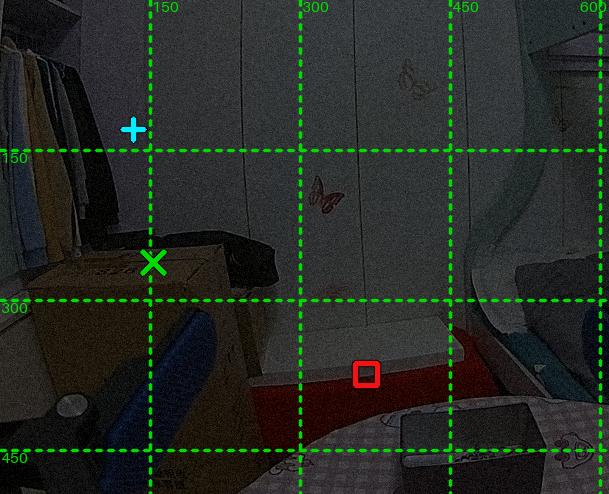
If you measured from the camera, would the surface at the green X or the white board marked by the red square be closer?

The surface at the green X

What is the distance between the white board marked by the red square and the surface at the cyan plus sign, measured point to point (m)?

1.09 metres

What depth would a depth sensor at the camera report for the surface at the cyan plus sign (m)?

1.47 metres

